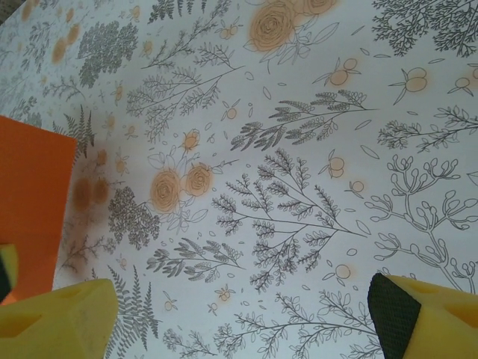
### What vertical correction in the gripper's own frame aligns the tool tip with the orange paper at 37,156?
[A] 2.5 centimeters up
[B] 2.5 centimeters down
[B] 2.5 centimeters down

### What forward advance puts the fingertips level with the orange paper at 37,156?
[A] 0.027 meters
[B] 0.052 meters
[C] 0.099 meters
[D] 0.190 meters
[D] 0.190 meters

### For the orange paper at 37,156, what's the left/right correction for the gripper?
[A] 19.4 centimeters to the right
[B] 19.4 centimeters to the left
[B] 19.4 centimeters to the left

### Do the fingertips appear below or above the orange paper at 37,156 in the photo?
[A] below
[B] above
[A] below

